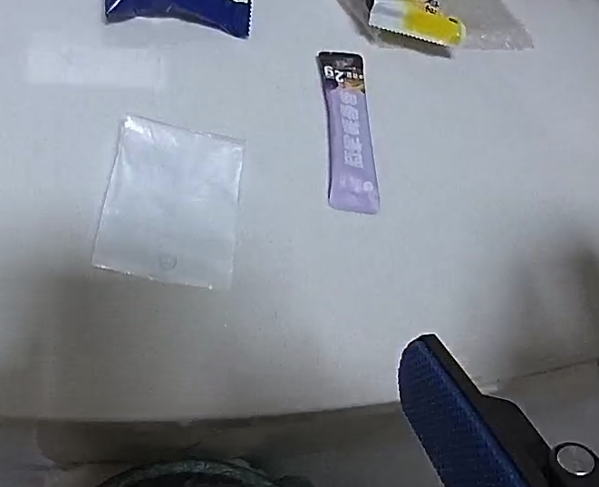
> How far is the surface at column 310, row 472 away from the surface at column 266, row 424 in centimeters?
distance from the surface at column 310, row 472 to the surface at column 266, row 424 is roughly 89.0cm
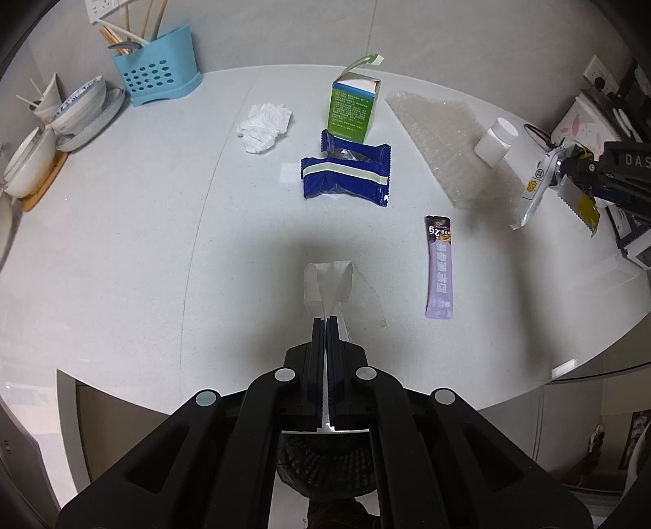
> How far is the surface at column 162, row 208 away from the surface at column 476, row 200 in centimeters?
distance from the surface at column 162, row 208 to the surface at column 476, row 200 is roughly 36.6cm
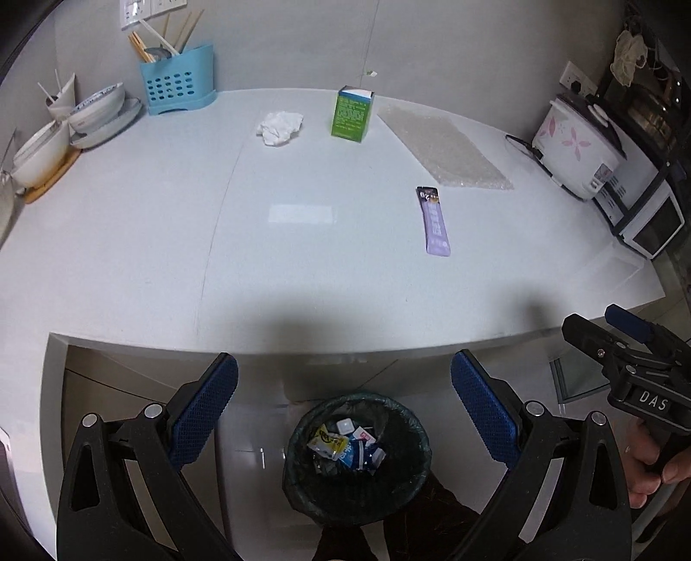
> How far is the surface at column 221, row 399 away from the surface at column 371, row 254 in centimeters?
distance from the surface at column 221, row 399 to the surface at column 371, row 254 is roughly 18.9cm
